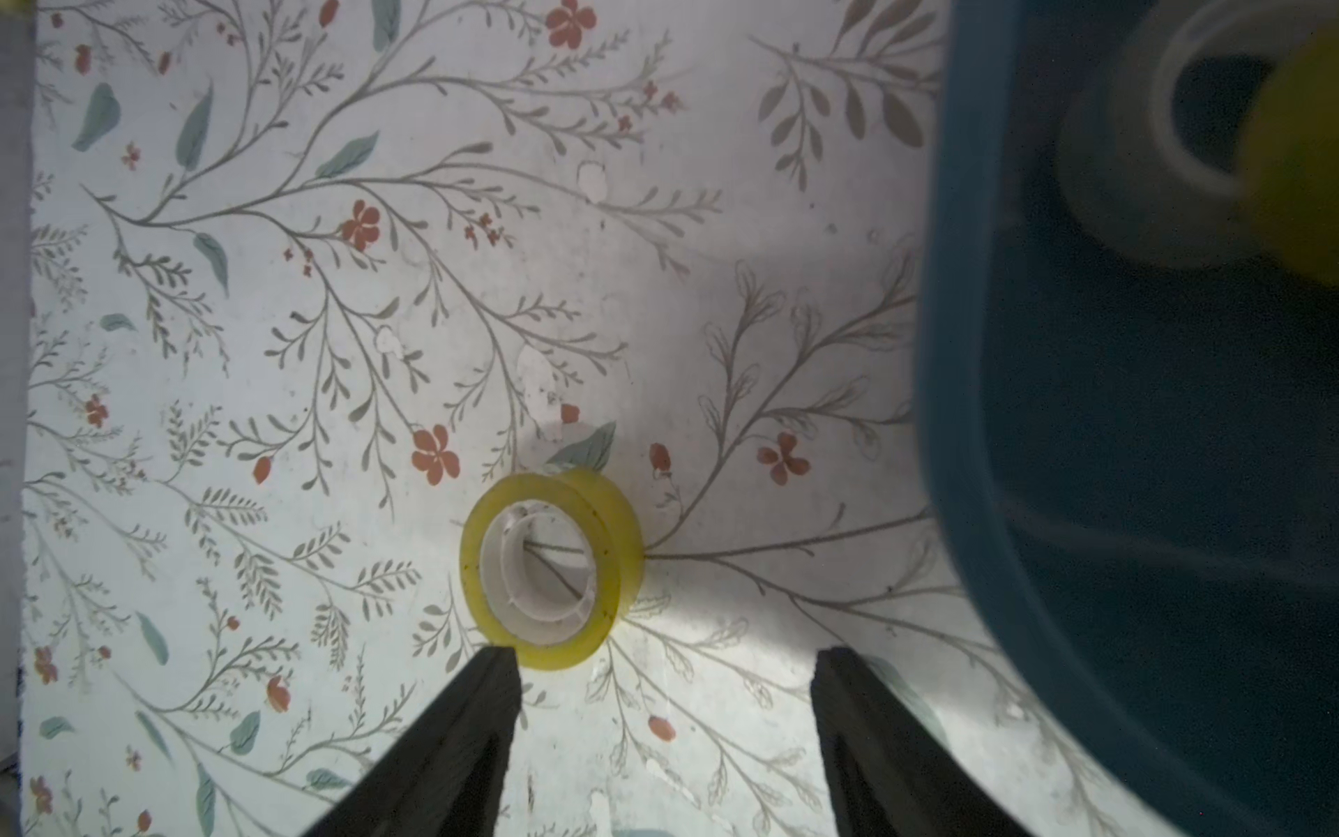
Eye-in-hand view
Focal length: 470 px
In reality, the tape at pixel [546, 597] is 5.1 cm wide.
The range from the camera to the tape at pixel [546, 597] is 13.9 cm.
